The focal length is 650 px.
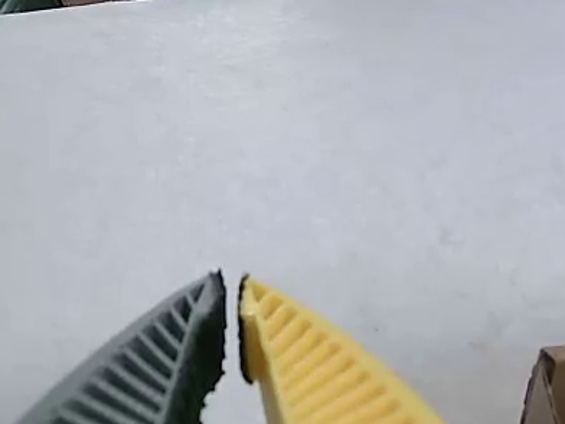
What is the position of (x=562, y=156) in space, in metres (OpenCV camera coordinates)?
(0.122, -0.024, 0.285)

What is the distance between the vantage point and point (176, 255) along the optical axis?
0.955 ft

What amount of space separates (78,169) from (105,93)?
0.07 metres

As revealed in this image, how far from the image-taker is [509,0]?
0.37 m

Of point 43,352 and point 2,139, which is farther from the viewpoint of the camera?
point 2,139

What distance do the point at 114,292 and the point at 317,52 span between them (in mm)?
181

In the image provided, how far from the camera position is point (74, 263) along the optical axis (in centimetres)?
30.0

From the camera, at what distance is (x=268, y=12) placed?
1.359 feet

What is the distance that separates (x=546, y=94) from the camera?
1.024ft

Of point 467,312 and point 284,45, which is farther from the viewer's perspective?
point 284,45

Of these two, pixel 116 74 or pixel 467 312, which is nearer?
pixel 467 312

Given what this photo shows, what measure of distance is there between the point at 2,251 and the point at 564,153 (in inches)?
10.38

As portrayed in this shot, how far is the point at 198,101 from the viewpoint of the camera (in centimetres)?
36.5

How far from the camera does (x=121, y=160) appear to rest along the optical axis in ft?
1.12

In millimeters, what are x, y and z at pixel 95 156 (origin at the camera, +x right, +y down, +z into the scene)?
(-101, -30, 350)

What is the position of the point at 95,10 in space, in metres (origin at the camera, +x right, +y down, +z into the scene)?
(-0.135, -0.146, 0.466)

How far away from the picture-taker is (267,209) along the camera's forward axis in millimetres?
299

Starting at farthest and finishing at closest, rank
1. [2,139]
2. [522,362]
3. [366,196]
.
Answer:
[2,139]
[366,196]
[522,362]

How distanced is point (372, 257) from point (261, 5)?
224 mm

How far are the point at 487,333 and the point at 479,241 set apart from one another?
0.04 m

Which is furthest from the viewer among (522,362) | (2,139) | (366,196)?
(2,139)

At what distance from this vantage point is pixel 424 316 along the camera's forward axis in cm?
24.7

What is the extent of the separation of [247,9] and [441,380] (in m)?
0.28
